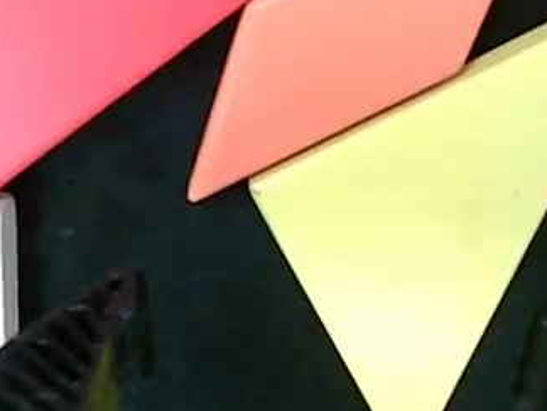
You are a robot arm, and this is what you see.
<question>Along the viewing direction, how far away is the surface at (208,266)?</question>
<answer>Somewhere near 14.2 centimeters.</answer>
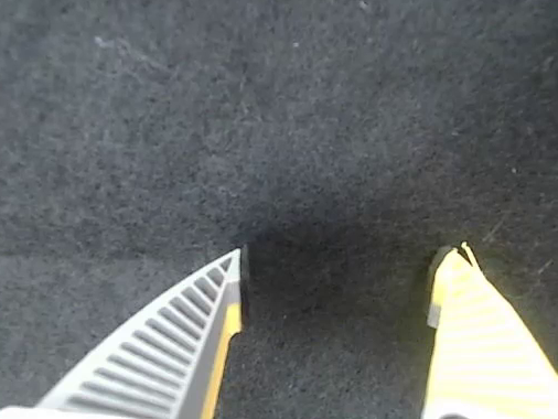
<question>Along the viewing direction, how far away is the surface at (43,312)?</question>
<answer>Somewhere near 12.9 centimeters.</answer>
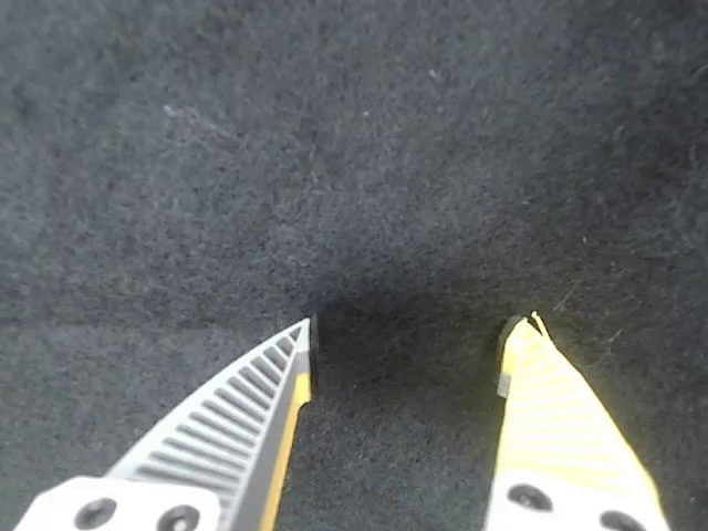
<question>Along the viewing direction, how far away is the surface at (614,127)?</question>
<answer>Somewhere near 10.2 centimeters.</answer>
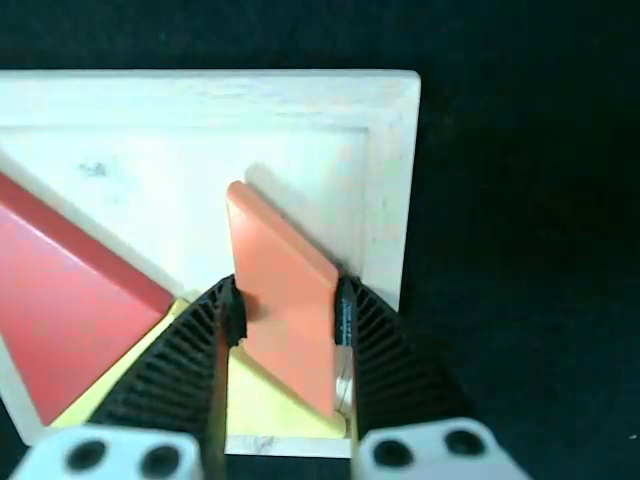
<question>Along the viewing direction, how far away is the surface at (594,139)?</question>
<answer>Somewhere near 10.5 centimeters.</answer>
